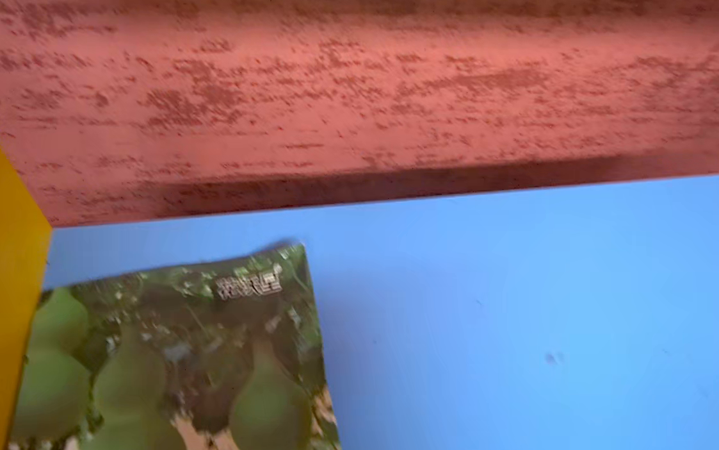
1. In this picture, how far from the camera is the point at (532,341), in cm?
~19.4 cm
2. In this picture, how far from the camera is the gourd seed bag at (196,402), in cm?
~15.2 cm
3. In this picture, how far from the camera is the point at (462,122), in cm?
~39.2 cm
4. In this picture, how far from the camera is the point at (107,361), in cm?
~15.7 cm
